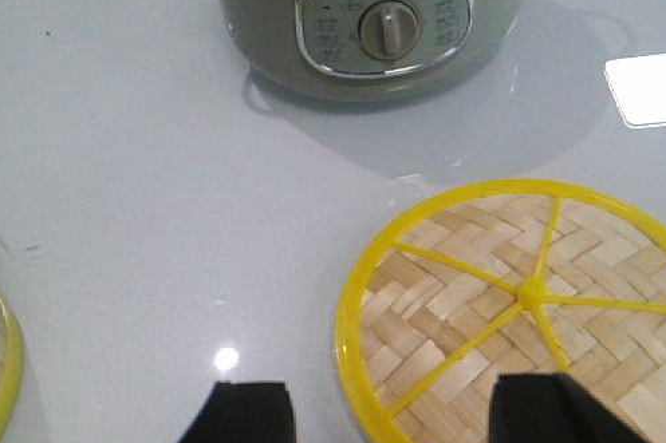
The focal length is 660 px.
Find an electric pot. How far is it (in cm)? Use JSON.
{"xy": [341, 20], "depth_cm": 43.8}
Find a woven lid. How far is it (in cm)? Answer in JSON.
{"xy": [501, 276], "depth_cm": 37.5}
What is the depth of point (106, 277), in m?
0.445
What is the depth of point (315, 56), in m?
0.463
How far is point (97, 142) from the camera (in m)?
0.528
